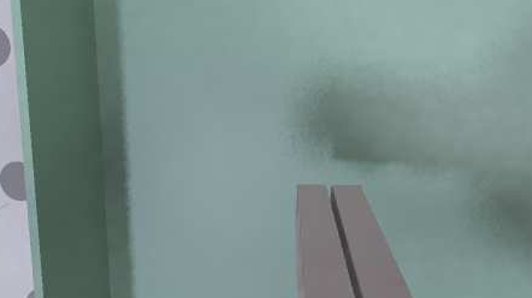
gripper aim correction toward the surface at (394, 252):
Right 1 inch / down 1 inch.
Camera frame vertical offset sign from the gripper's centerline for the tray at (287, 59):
Up.
